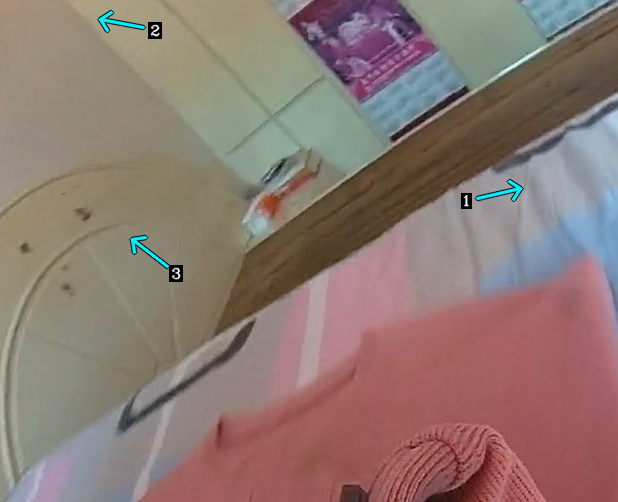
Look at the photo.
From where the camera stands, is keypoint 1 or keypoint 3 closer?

keypoint 1

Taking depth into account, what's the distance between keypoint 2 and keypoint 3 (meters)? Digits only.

1.12

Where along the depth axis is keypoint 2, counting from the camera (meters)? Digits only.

2.45

